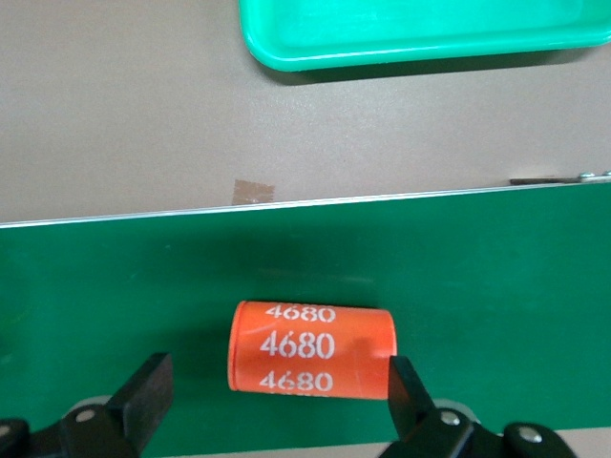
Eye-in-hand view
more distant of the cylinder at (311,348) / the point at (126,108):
point at (126,108)
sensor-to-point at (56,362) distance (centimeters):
21.6
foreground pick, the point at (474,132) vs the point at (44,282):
point at (44,282)
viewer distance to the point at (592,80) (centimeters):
26.1
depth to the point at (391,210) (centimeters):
20.3
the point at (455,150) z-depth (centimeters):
26.8
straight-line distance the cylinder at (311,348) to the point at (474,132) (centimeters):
19.6
